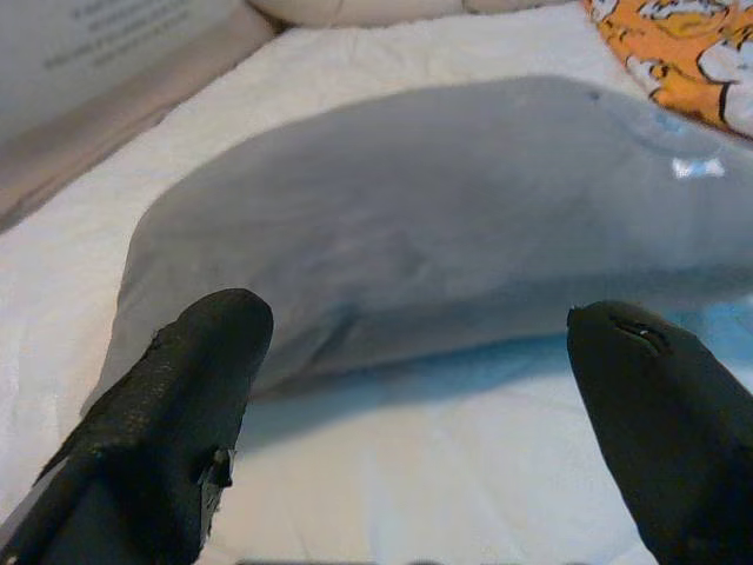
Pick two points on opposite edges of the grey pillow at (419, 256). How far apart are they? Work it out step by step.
True size ≈ 16.4 cm
Edges: (389, 98), (438, 352)
Apparent size = √((438 - 389)² + (352 - 98)²) = 259 px
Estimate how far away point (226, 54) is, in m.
0.99
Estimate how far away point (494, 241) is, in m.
0.25
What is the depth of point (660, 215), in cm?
25.0
